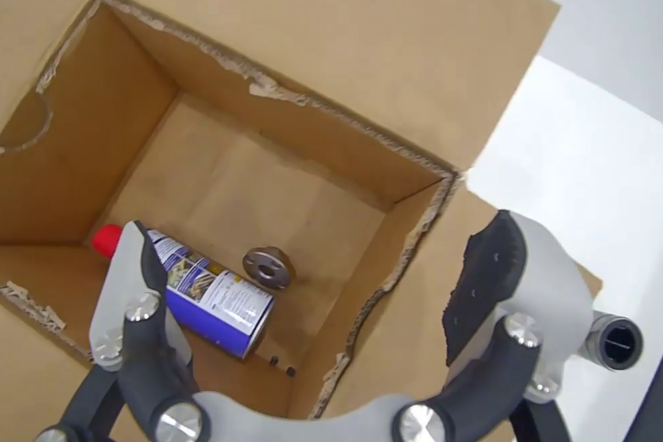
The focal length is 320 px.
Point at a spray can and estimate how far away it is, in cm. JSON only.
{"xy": [214, 301], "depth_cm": 29.8}
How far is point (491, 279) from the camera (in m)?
0.082
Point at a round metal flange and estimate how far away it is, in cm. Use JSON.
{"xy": [268, 264], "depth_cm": 32.7}
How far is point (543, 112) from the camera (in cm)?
37.4
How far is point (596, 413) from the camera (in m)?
0.338
